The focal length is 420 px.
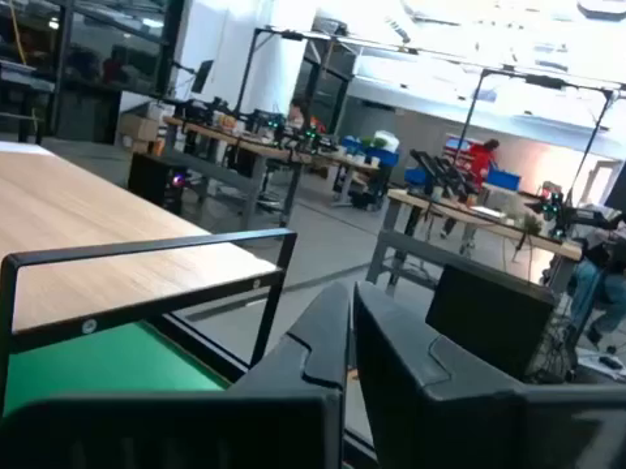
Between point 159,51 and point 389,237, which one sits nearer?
point 389,237

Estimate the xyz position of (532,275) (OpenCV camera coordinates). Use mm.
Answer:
(1504, 281, 2873)

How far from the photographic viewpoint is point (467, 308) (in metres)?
2.44

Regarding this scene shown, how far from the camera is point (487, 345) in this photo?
2.43 m

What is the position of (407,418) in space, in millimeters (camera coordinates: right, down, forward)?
(15, 29, 66)

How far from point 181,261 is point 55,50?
4893 millimetres

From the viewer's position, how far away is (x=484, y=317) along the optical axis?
240.8 centimetres

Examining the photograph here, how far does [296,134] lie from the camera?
3488 mm

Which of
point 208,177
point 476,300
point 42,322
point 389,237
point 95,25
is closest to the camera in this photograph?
point 42,322

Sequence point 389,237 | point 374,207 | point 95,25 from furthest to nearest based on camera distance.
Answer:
point 374,207
point 95,25
point 389,237

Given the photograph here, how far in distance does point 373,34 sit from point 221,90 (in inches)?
74.17

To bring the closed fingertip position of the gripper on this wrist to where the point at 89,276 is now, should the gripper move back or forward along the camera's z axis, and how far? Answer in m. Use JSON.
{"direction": "forward", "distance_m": 0.122}

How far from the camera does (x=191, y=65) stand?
447.1cm

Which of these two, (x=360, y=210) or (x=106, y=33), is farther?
(x=360, y=210)

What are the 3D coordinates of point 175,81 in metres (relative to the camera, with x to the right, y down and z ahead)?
(-1.425, -1.589, 4.400)

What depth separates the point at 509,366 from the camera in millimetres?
2395

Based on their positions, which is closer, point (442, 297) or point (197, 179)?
point (442, 297)

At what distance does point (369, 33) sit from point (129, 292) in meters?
5.28

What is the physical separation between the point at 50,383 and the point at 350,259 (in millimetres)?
3286

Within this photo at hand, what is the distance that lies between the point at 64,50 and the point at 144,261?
490.1 centimetres

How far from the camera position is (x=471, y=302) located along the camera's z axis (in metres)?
2.43

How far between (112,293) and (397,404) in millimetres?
191

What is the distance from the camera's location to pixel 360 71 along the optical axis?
495.0cm

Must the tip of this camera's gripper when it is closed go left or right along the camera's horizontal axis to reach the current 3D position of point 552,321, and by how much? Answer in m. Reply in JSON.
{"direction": "right", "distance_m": 1.385}

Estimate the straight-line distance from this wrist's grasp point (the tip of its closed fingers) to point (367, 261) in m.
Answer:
3.60

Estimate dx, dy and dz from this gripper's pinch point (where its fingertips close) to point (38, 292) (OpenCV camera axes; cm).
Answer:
(-14.1, 0.9, 9.1)

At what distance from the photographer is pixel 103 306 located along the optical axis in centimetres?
20.7
